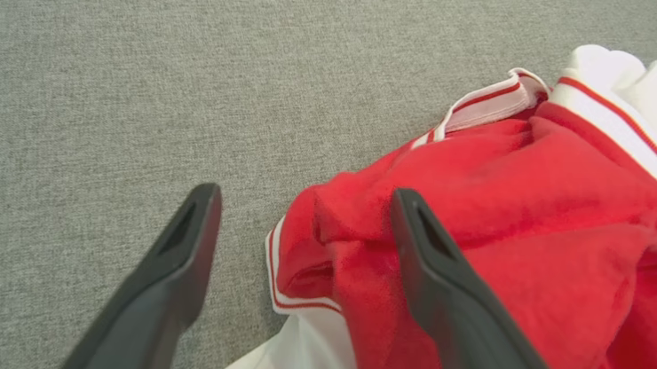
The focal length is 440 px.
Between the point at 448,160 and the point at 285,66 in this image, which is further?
the point at 285,66

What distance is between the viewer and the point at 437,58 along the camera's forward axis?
0.834 feet

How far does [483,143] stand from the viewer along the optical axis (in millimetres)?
151

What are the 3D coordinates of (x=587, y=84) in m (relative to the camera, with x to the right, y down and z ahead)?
(0.107, -0.042, 0.186)

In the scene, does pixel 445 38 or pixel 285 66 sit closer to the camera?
pixel 285 66

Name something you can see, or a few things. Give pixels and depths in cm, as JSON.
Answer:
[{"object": "garment", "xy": [568, 227], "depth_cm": 12.8}]

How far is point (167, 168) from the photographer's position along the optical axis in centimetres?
18.3

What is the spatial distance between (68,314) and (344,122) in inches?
5.74

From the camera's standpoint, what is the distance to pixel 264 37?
9.00 inches

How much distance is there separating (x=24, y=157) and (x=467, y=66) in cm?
23.3

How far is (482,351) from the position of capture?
67 millimetres

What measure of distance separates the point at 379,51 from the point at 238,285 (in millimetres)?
152

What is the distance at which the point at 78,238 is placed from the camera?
162 millimetres

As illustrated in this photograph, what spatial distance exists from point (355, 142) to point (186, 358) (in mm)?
122

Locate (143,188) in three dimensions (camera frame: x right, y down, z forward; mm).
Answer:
(-78, 2, 177)

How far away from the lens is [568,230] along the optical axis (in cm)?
12.6

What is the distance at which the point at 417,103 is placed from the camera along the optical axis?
0.23m

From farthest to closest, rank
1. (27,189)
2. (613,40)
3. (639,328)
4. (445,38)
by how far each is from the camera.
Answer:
(613,40), (445,38), (27,189), (639,328)
